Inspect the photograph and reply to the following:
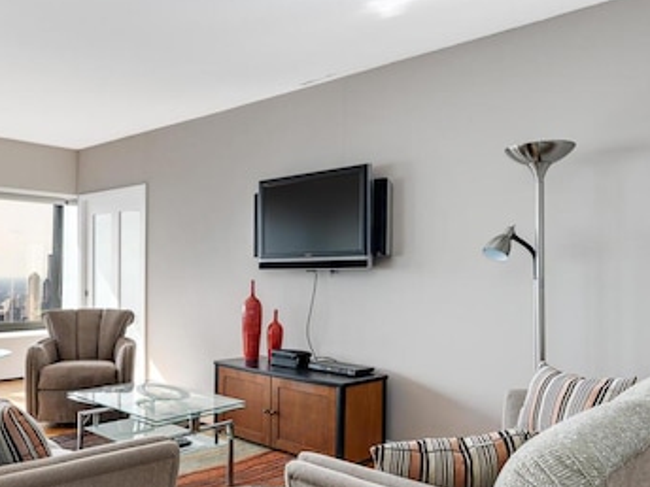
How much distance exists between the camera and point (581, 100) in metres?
3.40

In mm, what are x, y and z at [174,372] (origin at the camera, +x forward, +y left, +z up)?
(5505, 1312, -1127)

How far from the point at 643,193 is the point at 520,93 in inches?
32.4

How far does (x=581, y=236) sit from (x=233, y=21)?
6.79 ft

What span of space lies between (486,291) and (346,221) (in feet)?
3.20

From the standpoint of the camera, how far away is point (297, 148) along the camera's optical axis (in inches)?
183

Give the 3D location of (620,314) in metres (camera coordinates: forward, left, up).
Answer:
(3.23, -1.39, -0.34)

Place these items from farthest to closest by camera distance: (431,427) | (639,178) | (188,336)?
1. (188,336)
2. (431,427)
3. (639,178)

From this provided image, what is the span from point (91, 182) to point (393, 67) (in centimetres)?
373

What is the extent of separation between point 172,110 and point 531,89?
282 centimetres

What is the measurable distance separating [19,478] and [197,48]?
2751mm

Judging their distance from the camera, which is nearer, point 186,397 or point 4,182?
point 186,397

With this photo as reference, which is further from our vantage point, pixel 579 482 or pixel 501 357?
pixel 501 357

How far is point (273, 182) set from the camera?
457 cm

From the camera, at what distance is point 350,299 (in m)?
4.29

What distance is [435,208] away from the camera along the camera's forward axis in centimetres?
389

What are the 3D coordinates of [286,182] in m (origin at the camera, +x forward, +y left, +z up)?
(4.50, 0.28, 0.42)

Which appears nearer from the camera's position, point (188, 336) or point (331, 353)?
point (331, 353)

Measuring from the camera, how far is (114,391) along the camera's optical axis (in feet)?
12.6

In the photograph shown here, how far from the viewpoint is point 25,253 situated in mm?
6633

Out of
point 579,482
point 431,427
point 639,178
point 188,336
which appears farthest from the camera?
point 188,336

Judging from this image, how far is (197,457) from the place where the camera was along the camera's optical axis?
12.7 ft

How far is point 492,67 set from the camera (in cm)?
371
